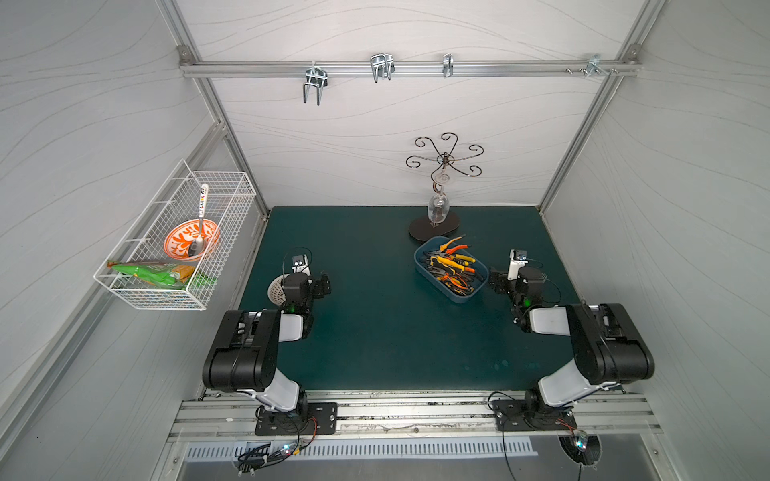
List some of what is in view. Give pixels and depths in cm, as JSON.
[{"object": "aluminium base rail", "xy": [360, 416], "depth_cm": 76.3}, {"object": "clear wine glass", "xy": [438, 207], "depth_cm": 100.9}, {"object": "black metal glass stand", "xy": [421, 231], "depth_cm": 115.2}, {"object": "orange patterned plate", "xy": [177, 241], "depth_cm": 68.5}, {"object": "green plastic package", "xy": [182, 276], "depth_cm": 57.0}, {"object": "white wire basket", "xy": [177, 250], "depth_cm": 67.7}]
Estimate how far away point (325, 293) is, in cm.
90.3
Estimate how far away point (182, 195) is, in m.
0.748
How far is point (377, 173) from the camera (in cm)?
114.3
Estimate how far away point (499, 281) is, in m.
0.882
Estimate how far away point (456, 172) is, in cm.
90.7
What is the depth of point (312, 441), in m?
0.708
